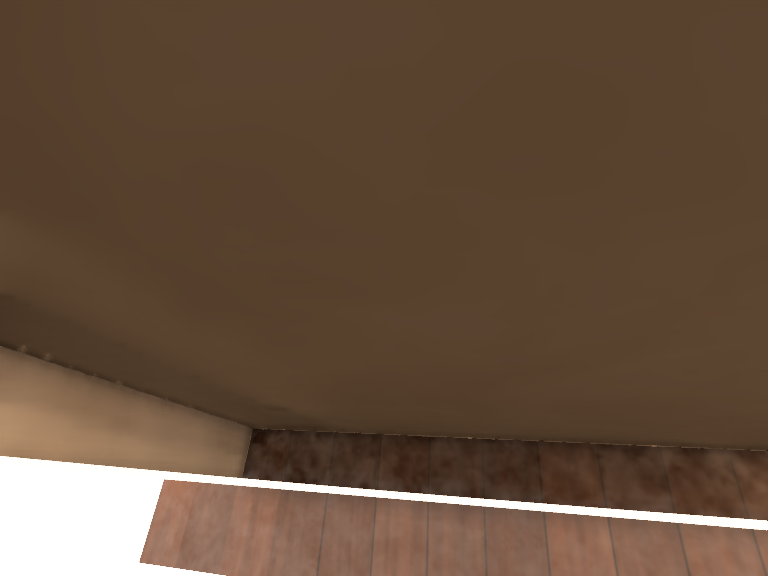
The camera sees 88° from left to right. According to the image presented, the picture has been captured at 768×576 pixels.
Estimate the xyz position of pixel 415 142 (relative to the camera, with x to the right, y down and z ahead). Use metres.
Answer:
(0.015, -0.069, 0.189)

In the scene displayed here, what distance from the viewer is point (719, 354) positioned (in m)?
0.393

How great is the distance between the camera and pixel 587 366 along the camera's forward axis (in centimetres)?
45.4

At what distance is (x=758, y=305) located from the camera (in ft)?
0.989

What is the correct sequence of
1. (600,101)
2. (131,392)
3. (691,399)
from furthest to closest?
(131,392) > (691,399) > (600,101)

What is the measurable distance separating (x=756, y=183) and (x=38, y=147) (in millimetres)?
368

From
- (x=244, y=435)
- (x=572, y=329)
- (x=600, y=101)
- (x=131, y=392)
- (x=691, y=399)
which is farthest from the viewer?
(x=244, y=435)

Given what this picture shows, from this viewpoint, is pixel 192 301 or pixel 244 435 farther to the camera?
pixel 244 435

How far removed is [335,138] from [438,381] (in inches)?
17.02

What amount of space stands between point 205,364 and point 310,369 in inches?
6.14

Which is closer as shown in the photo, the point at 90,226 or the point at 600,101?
the point at 600,101

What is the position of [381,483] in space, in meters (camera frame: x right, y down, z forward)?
(-0.006, 0.491, 0.995)

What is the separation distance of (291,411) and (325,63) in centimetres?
80.8

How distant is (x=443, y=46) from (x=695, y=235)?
0.192 metres

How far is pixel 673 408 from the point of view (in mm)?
593

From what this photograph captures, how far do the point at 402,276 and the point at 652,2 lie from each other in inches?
8.12

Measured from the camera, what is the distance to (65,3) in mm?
145

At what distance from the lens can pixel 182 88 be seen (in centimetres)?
17.2

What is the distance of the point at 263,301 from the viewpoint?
14.28 inches

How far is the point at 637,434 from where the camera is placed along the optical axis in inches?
31.33

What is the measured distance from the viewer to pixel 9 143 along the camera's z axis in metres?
0.209

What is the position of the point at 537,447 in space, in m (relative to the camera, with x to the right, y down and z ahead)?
(0.368, 0.382, 0.949)

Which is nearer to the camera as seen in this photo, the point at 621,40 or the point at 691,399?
the point at 621,40
